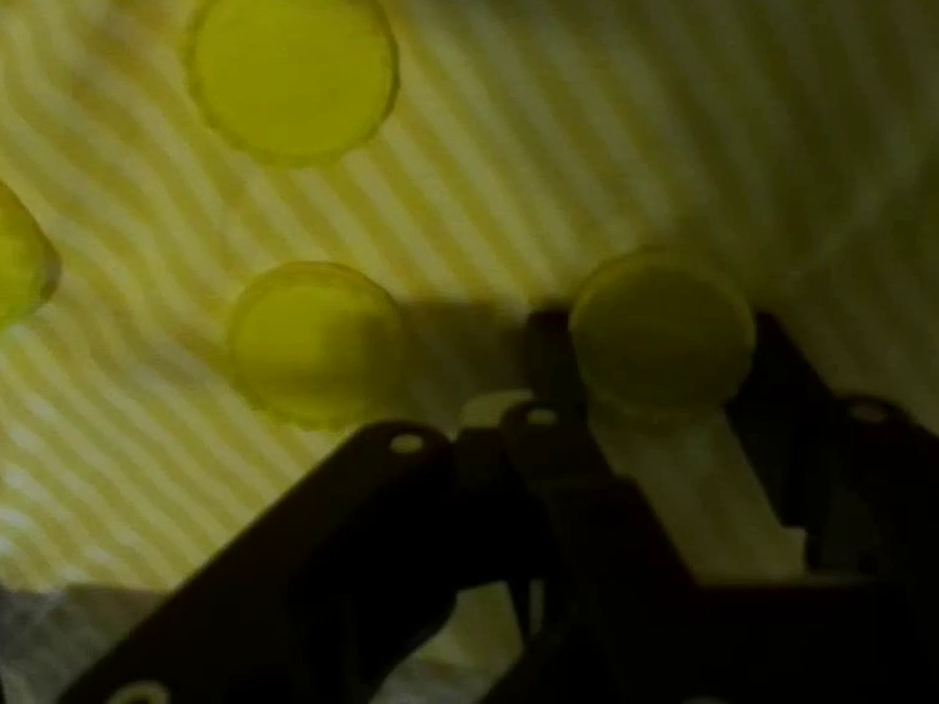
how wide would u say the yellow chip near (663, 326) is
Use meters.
0.03 meters
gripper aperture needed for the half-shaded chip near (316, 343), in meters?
0.03 meters
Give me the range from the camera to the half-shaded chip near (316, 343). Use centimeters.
16 centimeters
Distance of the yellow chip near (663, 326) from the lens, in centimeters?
16 centimeters
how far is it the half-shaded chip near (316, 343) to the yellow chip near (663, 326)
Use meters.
0.06 meters
